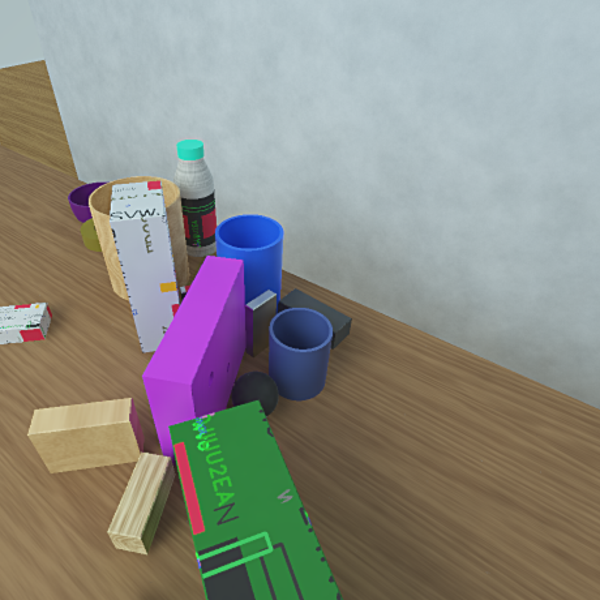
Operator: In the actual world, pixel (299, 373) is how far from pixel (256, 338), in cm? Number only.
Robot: 6.5
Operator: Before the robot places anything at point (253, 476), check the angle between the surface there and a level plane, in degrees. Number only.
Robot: 0
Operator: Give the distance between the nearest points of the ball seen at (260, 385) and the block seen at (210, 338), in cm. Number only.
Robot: 0.6
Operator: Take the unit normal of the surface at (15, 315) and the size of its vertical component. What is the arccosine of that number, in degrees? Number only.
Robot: 0
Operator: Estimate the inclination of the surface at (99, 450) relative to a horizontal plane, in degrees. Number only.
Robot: 90
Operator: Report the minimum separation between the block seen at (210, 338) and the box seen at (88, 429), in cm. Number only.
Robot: 1.8
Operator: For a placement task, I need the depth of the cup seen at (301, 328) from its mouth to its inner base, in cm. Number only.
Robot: 5.7
